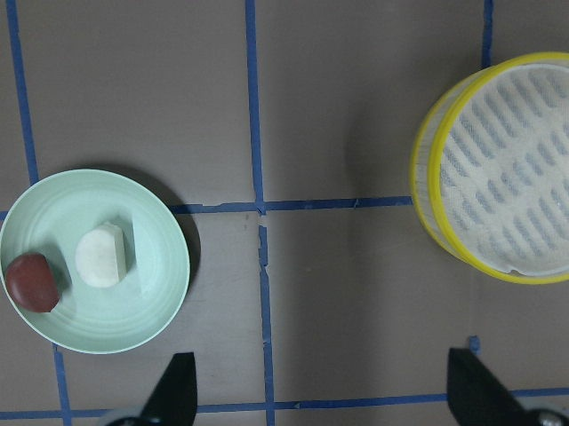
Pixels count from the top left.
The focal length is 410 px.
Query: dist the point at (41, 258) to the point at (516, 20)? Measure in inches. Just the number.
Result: 22.1
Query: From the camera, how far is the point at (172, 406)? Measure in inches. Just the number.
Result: 4.7
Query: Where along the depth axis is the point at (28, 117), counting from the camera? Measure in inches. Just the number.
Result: 17.2
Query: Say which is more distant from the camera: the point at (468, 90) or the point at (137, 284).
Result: point at (137, 284)
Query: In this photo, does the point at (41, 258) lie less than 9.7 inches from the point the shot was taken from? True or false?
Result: False.
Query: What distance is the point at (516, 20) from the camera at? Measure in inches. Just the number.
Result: 17.0
